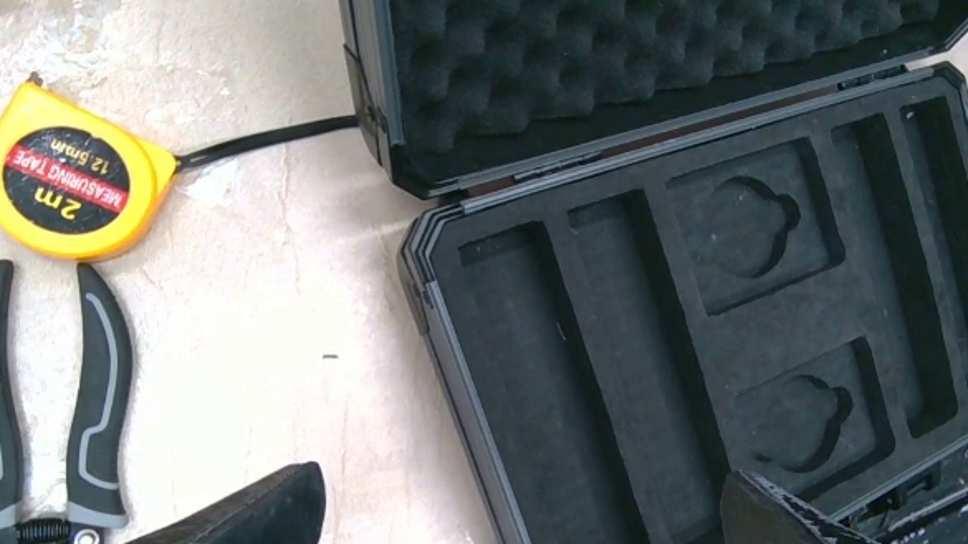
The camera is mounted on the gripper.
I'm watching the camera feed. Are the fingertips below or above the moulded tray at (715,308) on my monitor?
below
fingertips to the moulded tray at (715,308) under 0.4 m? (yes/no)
yes
